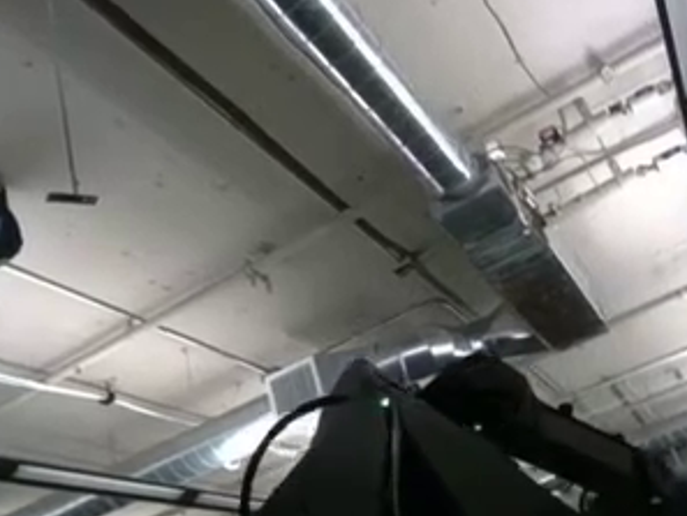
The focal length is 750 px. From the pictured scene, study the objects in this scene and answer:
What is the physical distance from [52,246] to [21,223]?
160mm

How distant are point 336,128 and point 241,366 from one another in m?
1.537

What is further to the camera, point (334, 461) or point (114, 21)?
point (114, 21)

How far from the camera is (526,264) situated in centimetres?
272.3

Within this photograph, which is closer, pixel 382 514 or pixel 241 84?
pixel 382 514

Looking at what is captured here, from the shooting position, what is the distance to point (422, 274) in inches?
126.10

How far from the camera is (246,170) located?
2.474 metres

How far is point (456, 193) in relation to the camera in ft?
7.732

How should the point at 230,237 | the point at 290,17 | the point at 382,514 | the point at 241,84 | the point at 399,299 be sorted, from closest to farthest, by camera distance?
the point at 382,514
the point at 290,17
the point at 241,84
the point at 230,237
the point at 399,299

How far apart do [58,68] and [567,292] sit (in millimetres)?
1988

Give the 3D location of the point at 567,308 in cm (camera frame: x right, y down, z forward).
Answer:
(90.5, 20.9, 305.6)

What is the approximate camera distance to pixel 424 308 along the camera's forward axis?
3.456 metres

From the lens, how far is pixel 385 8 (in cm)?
193.2

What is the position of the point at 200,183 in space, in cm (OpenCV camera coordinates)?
(-47.5, -24.2, 248.2)

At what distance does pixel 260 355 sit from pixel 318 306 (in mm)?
432

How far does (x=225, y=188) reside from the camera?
2529 mm

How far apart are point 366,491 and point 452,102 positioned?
2.257 m

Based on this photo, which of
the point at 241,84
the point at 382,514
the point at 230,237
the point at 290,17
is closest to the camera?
the point at 382,514

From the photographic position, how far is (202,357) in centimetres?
337.9

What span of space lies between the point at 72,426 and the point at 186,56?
7.412 ft

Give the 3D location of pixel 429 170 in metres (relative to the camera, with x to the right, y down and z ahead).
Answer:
(0.249, -0.255, 2.229)

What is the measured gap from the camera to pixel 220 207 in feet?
8.499

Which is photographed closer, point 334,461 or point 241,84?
point 334,461
